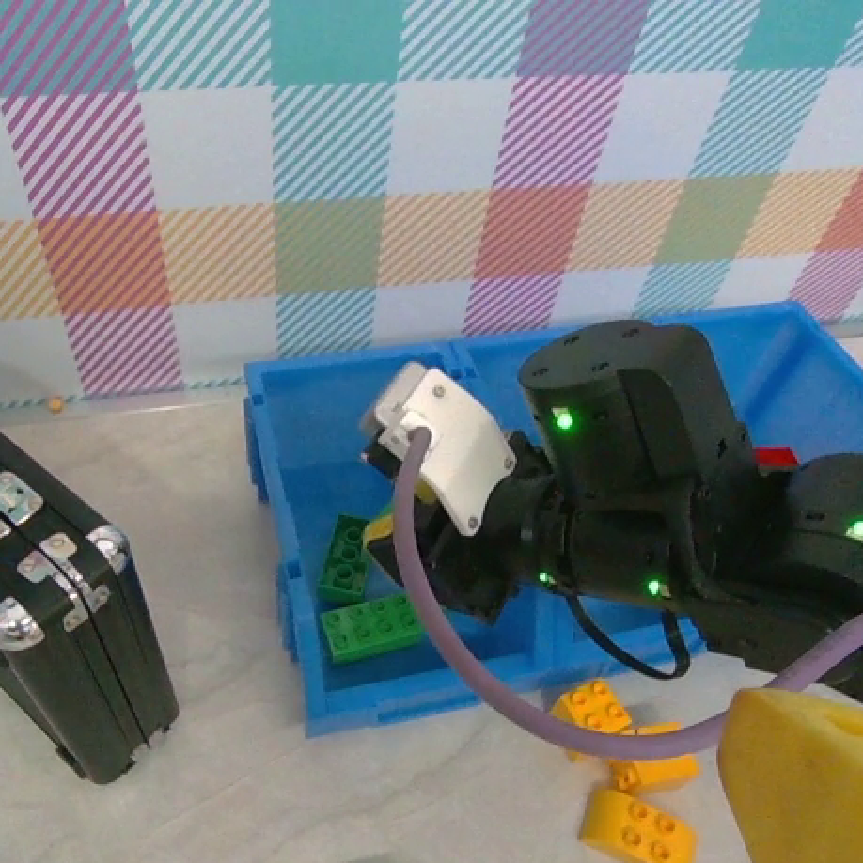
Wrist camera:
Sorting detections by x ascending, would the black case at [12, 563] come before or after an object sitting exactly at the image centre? before
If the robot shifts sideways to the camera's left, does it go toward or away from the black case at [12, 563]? toward
